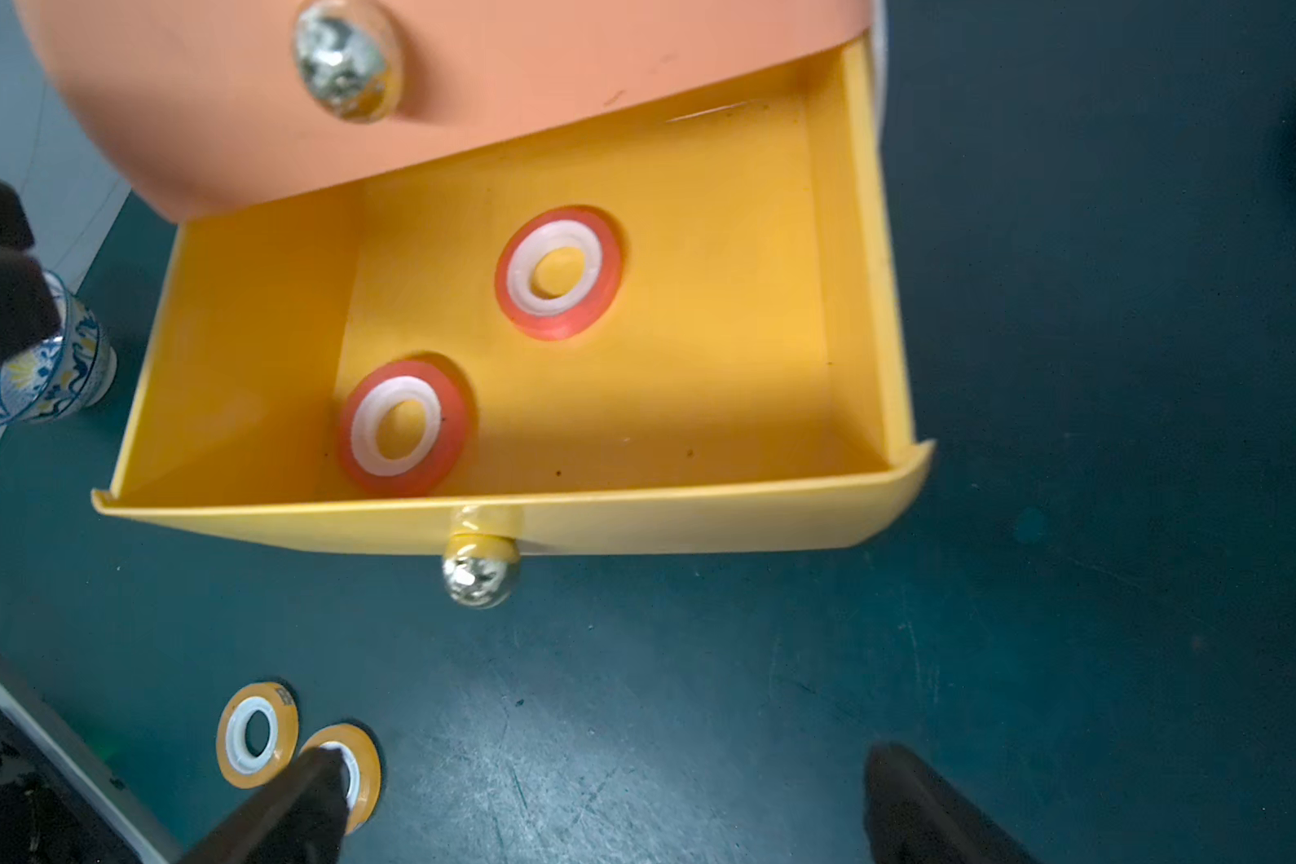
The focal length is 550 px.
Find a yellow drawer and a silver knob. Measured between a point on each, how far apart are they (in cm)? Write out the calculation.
Yellow drawer: at (713, 425), depth ≈ 19.5 cm
Silver knob: at (343, 31), depth ≈ 11.0 cm
Gap across the image ≈ 11.6 cm
Depth gap = 19.5 − 11.0 = 8.5 cm
Total distance = √(gap across the image² + depth gap²) = √(11.6² + 8.5²) = 14.4 cm
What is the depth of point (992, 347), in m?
0.263
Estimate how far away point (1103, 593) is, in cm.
22.7
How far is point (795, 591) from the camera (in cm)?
26.4
